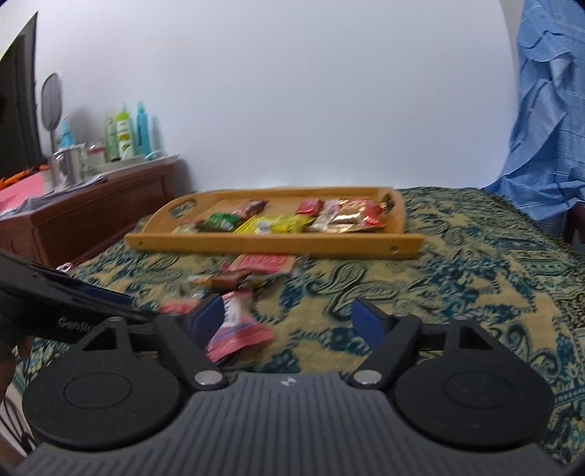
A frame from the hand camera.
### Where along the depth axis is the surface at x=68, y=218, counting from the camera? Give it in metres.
Its depth is about 0.394m.

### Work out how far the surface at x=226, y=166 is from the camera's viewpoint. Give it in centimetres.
Depth: 77.6cm.

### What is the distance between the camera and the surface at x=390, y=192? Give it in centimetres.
Close to 38.9cm.

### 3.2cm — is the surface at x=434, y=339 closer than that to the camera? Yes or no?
no

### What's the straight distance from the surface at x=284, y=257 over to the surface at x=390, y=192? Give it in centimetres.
Looks like 20.6cm.

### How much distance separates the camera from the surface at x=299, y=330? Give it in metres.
The camera is 0.192m from the surface at x=299, y=330.

